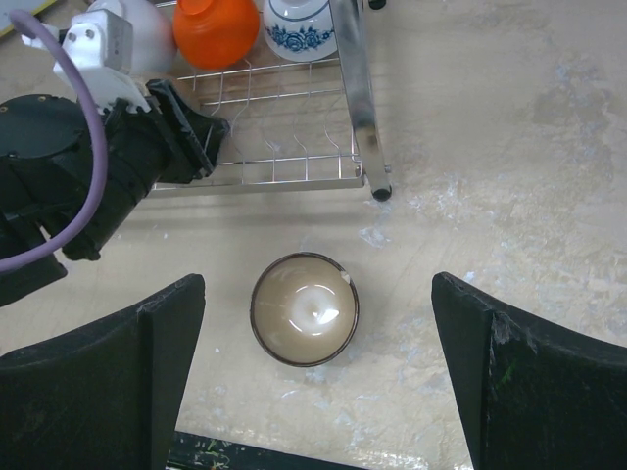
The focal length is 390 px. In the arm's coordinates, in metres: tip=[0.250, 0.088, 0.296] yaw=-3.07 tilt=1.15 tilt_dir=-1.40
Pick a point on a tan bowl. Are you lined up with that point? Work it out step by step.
Tan bowl: at (306, 303)
Where the gripper would land if lowered straight down: (380, 316)
Error right in the image ≈ -0.083 m
Error up in the image ≈ 0.016 m
Image right, in the arm's axes = (cos(yaw), sin(yaw)) = (cos(-3.07), sin(-3.07)) = (-0.997, -0.072)
Image up, in the arm's axes = (-sin(yaw), cos(yaw)) = (0.072, -0.997)
Move = error right * image right + error up * image up = -0.083 * (-0.997, -0.072) + 0.016 * (0.072, -0.997) = (0.084, -0.010) m
Goal = tip + move = (0.250, 0.088) + (0.084, -0.010) = (0.334, 0.078) m
Length of the move = sqrt(0.084^2 + (-0.010)^2) = 0.085 m
Lined up (within 0.02 m)? 0.085 >= 0.02, so no
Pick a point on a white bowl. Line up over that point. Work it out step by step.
White bowl: at (299, 31)
Where the gripper would land if lowered straight down: (380, 316)
Error right in the image ≈ -0.066 m
Error up in the image ≈ 0.304 m
Image right, in the arm's axes = (cos(yaw), sin(yaw)) = (cos(-3.07), sin(-3.07)) = (-0.997, -0.072)
Image up, in the arm's axes = (-sin(yaw), cos(yaw)) = (0.072, -0.997)
Move = error right * image right + error up * image up = -0.066 * (-0.997, -0.072) + 0.304 * (0.072, -0.997) = (0.088, -0.298) m
Goal = tip + move = (0.250, 0.088) + (0.088, -0.298) = (0.338, -0.210) m
Length of the move = sqrt(0.088^2 + (-0.298)^2) = 0.311 m
Lined up before the move (within 0.02 m)? 0.311 >= 0.02, so no
